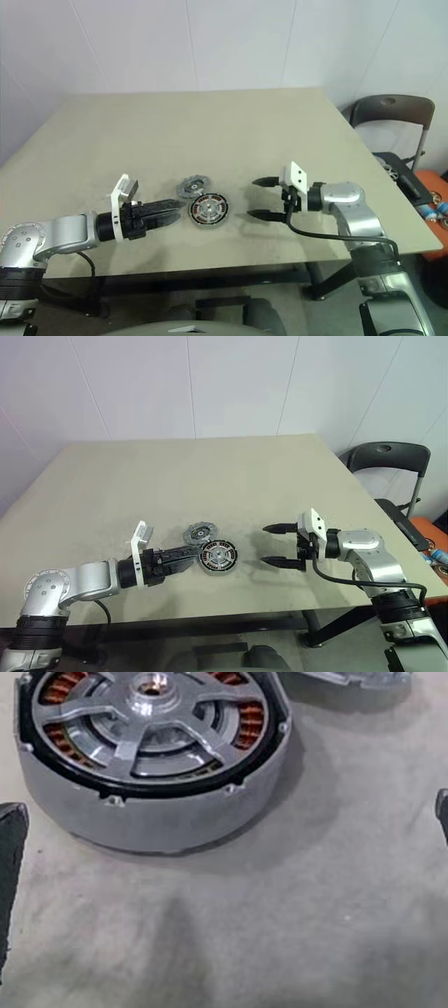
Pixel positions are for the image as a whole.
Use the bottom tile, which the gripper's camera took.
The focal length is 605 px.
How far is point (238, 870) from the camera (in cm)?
19.2
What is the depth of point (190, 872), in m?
0.19
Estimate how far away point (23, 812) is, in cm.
10.2
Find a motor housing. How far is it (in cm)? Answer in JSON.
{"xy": [103, 812], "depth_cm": 18.1}
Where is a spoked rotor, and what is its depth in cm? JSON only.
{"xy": [155, 712], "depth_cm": 20.7}
